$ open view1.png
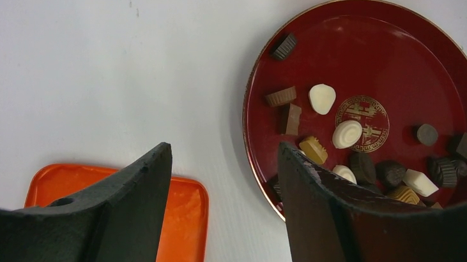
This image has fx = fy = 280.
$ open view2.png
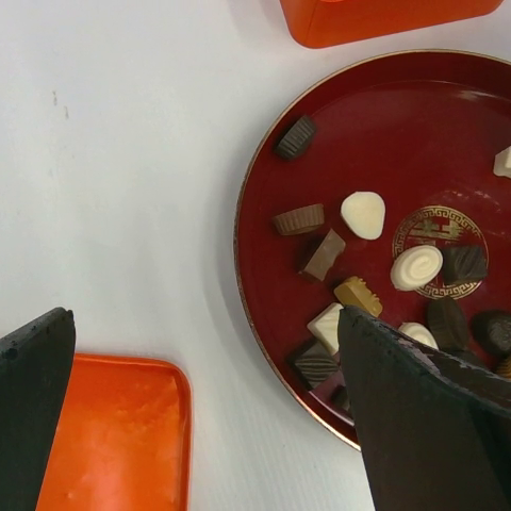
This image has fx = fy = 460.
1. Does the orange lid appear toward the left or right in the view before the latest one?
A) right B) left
B
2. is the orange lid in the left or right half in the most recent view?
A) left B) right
A
